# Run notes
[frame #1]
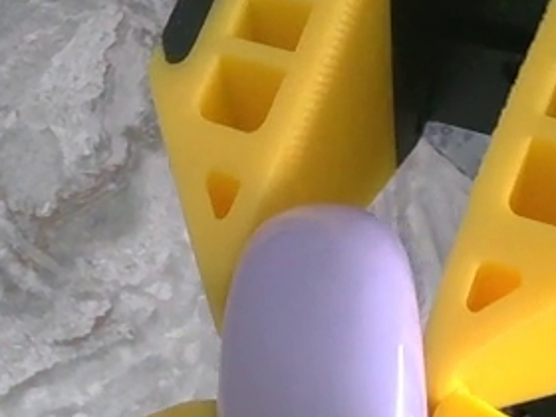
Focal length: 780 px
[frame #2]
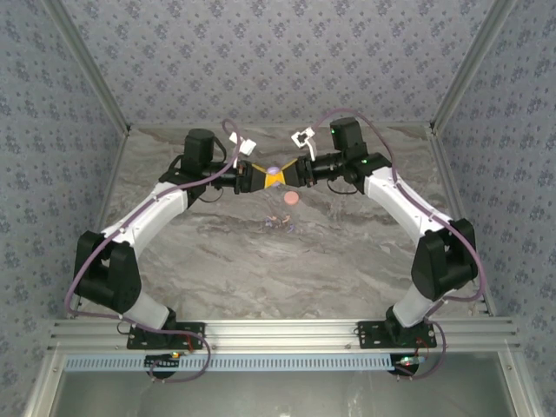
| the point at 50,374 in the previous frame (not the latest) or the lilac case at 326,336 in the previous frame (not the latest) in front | the lilac case at 326,336 in the previous frame (not the latest) |
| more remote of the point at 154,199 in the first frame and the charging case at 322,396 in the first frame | the point at 154,199 in the first frame |
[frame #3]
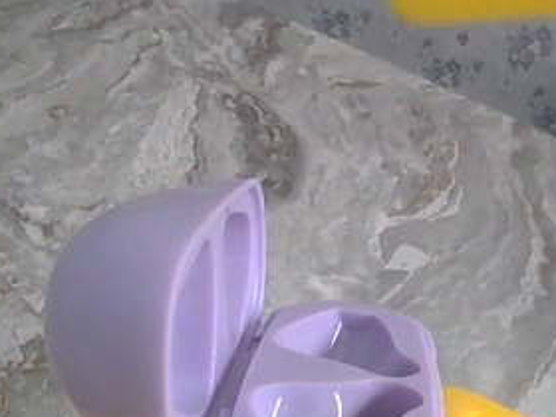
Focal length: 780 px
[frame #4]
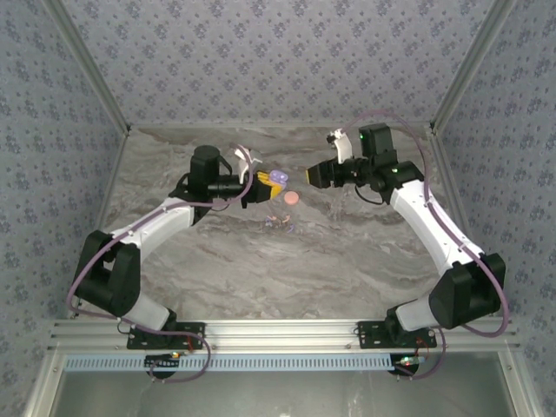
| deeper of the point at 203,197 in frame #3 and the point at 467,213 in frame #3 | the point at 467,213 in frame #3 |
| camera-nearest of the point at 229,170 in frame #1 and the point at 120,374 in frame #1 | the point at 229,170 in frame #1 |
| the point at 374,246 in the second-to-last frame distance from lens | 48.6 cm |
